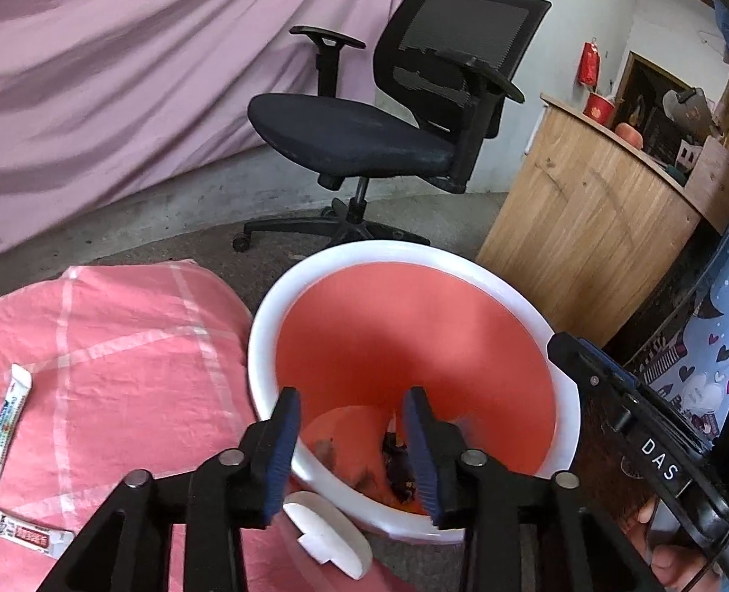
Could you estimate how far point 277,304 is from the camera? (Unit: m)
Approximately 0.236 metres.
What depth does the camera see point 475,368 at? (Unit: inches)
It's 13.4 inches away.
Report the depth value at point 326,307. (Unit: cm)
Close to 29.1 centimetres.
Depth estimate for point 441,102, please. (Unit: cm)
Depth: 72.3 centimetres.
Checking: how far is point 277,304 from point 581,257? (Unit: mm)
approx 617 millimetres
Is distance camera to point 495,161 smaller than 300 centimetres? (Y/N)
Y
